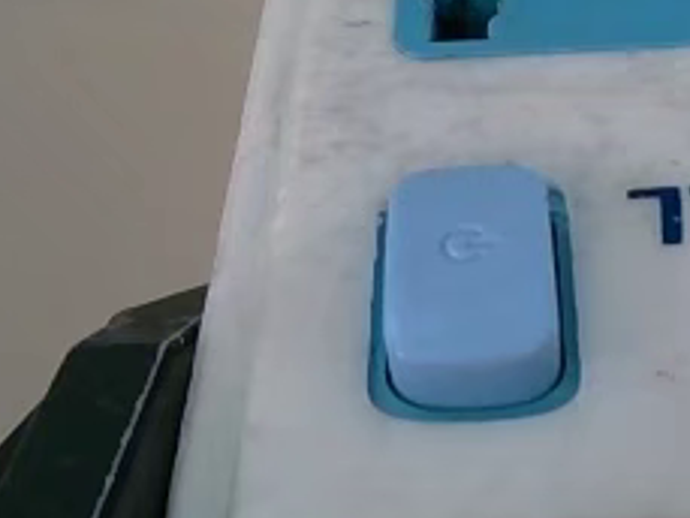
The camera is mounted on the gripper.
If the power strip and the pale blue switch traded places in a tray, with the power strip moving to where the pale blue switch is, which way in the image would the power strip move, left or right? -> Left.
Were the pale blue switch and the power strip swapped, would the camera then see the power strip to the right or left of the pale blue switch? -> Left.
